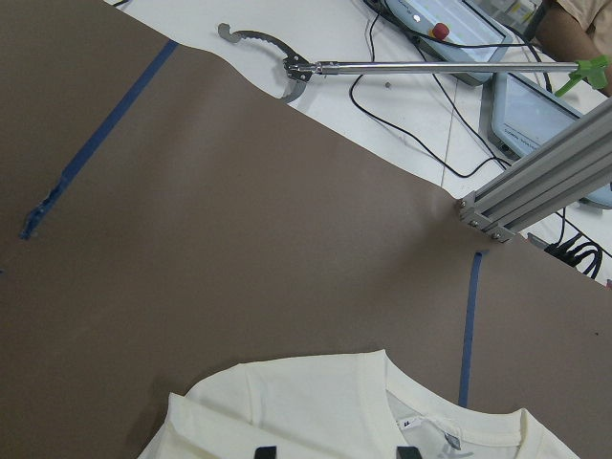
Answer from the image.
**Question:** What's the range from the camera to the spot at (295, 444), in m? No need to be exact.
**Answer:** 0.33

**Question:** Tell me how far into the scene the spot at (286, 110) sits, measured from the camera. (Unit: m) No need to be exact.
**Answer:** 0.48

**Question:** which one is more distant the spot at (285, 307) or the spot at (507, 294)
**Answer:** spot at (507, 294)

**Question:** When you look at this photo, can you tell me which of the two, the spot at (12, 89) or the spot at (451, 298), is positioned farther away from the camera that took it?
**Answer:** spot at (451, 298)

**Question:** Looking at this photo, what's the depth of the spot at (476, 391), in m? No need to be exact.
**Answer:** 0.43

